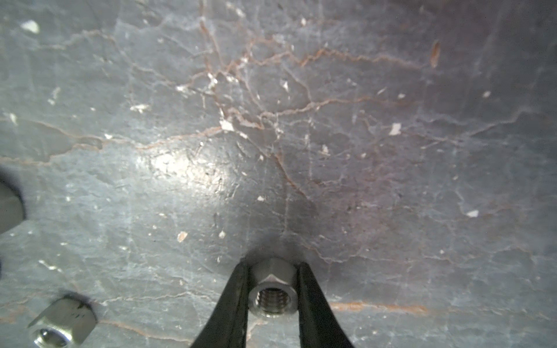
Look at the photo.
<question>Please tell me the depth of the point at <60, 294> as seen from the camera.</question>
<answer>about 107 mm</answer>
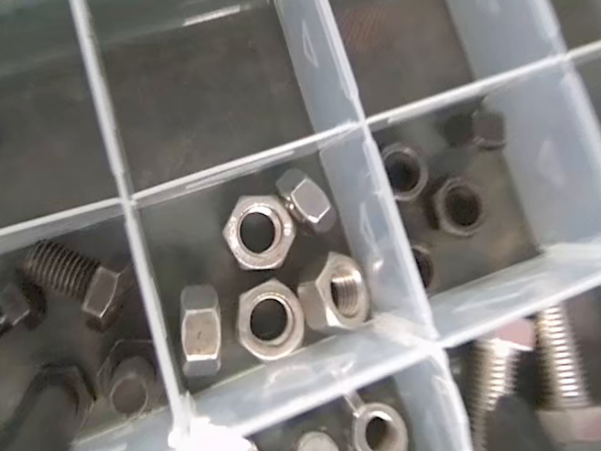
<question>Please tell me the depth of the point at <429, 212> as seen from the camera.</question>
<answer>about 239 mm</answer>
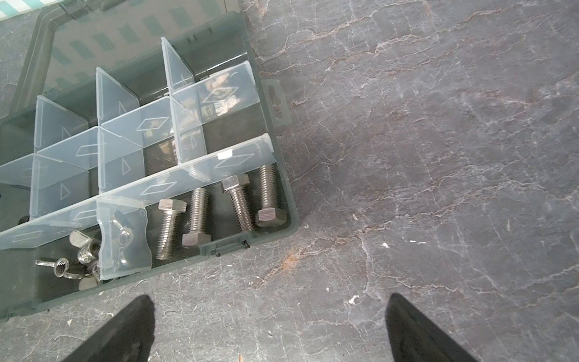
<question>Please tell me the depth of the point at <248, 237> as seen from the camera.</question>
<answer>about 171 mm</answer>
